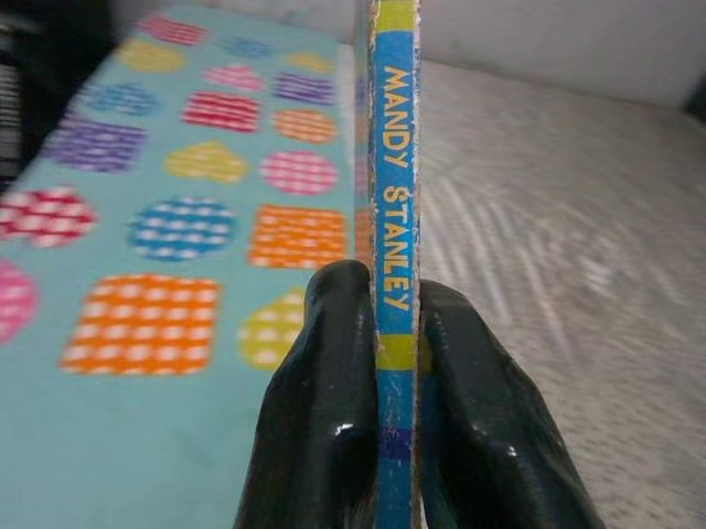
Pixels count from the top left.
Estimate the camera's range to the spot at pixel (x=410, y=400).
Around 70 mm.
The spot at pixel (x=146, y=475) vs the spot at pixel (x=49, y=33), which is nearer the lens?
The spot at pixel (x=146, y=475).
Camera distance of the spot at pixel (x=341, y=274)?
Around 83 mm.
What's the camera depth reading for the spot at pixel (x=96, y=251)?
Around 527 mm.
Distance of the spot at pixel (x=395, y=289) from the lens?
Around 72 mm.
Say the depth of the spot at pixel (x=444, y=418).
Around 61 mm.
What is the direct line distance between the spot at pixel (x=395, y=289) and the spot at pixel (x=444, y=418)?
Around 21 mm.
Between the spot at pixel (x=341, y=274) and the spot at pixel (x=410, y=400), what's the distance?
Around 26 mm.
